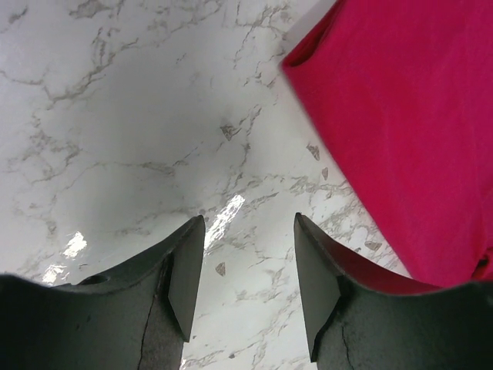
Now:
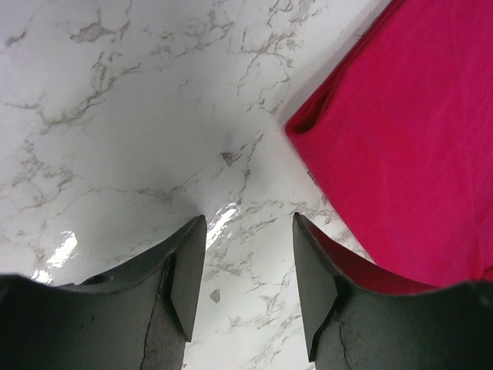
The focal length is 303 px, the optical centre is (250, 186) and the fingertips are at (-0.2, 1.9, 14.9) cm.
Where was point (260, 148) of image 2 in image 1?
[259, 122]
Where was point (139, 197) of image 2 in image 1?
[143, 171]
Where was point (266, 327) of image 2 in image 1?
[271, 300]
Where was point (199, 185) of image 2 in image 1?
[200, 159]
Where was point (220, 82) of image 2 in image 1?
[216, 57]
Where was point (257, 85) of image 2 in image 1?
[253, 59]
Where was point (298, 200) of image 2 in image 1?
[299, 174]
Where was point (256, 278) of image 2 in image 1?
[260, 252]
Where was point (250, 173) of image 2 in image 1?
[250, 147]
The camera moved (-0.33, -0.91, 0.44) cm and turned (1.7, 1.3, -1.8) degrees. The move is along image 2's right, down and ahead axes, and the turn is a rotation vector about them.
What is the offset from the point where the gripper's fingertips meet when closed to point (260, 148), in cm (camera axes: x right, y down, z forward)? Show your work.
In image 1: (259, 122)
Lens distortion: small
Without the rotation = (259, 122) rotated by (-1.7, -1.3, 1.8) degrees = (254, 132)
Disparity in y = 132 - 148 = -16 px
Pixels from centre = 132 - 186 = -54 px
Depth = (focal length * move down - pixels from centre * move ahead) / disparity = (303 * (-0.91) - (-54) * 0.44) / (-16) = (-275.73 - (-23.76)) / (-16) = -251.97 / (-16) = 15.7 cm
Right of the camera = (x - centre x) * depth / focal length = (260 - 250) * 15.7 / 303 = 0.5 cm
Down from the camera = (y - centre y) * depth / focal length = (148 - 186) * 15.7 / 303 = -2.0 cm
Offset = (right, down, depth) - fingertips = (0.5, -2.0, 15.7) - (-0.2, 1.9, 14.9) = (0.7, -3.9, 0.8) cm
Is that point where the fingertips would close? no
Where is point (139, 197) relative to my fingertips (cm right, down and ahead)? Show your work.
In image 1: (143, 171)
Lens distortion: small
Without the rotation = (143, 171) rotated by (-1.7, -1.3, 1.8) degrees = (136, 176)
Disparity in y = 176 - 197 = -21 px
Pixels from centre = 176 - 186 = -10 px
Depth = (focal length * move down - pixels from centre * move ahead) / disparity = (303 * (-0.91) - (-10) * 0.44) / (-21) = (-275.73 - (-4.4)) / (-21) = -271.33 / (-21) = 12.9 cm
Right of the camera = (x - centre x) * depth / focal length = (139 - 250) * 12.9 / 303 = -4.7 cm
Down from the camera = (y - centre y) * depth / focal length = (197 - 186) * 12.9 / 303 = 0.5 cm
Offset = (right, down, depth) - fingertips = (-4.7, 0.5, 12.9) - (-0.2, 1.9, 14.9) = (-4.5, -1.4, -2.0) cm
Is that point where the fingertips would close? no
